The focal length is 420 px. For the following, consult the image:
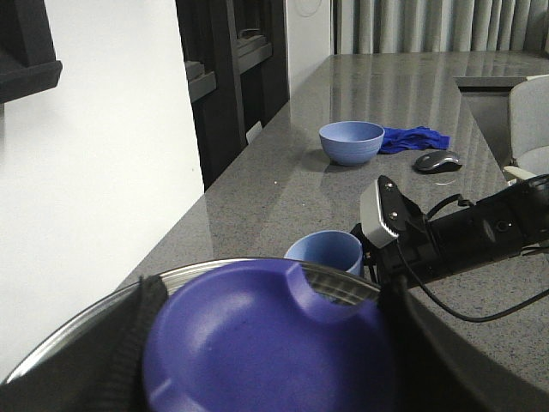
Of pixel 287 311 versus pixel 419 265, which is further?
pixel 419 265

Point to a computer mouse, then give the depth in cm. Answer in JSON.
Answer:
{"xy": [437, 160], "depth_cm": 87.6}

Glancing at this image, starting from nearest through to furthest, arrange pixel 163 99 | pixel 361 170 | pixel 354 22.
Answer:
pixel 163 99, pixel 361 170, pixel 354 22

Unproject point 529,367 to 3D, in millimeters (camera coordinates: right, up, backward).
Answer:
(269, -189, -450)

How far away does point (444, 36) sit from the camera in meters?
2.219

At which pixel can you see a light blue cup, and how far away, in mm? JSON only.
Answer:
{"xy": [322, 252], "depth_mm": 484}

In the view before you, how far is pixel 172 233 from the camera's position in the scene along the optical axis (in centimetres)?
70.8

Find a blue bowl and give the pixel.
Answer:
(352,142)

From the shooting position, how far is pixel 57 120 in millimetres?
465

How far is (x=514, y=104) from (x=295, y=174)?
2.882 ft

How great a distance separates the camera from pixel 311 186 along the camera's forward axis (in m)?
0.856

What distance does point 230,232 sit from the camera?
28.00 inches

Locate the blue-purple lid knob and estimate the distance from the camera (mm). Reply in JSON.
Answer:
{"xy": [258, 336], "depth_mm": 92}

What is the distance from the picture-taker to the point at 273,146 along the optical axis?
1.070 metres

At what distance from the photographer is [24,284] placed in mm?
437

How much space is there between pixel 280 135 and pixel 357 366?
1.078 m

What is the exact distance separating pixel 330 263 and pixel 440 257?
124 mm

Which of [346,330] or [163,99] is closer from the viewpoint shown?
[346,330]

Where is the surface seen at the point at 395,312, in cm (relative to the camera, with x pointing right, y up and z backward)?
(2.6, -2.6, -9.1)

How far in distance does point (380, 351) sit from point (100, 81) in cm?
52.7

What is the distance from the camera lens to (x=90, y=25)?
0.500 metres

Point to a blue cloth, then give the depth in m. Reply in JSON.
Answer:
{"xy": [416, 138], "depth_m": 1.010}
